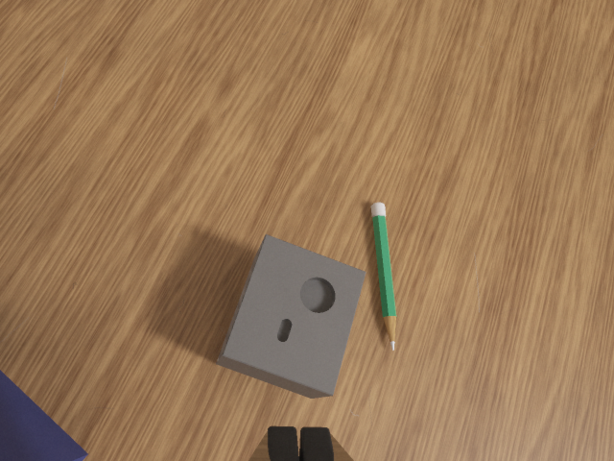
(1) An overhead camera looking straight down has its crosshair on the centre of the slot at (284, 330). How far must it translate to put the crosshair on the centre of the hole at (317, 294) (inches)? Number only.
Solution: 1
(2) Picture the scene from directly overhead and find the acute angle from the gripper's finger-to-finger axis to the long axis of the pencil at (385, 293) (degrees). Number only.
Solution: 87
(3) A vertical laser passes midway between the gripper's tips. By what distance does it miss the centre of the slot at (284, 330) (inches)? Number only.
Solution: 2
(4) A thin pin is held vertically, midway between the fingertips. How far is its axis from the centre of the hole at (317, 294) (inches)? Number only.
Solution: 3
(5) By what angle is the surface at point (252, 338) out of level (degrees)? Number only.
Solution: 0
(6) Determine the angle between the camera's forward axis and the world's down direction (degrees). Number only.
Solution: 24
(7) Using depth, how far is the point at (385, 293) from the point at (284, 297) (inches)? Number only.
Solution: 3
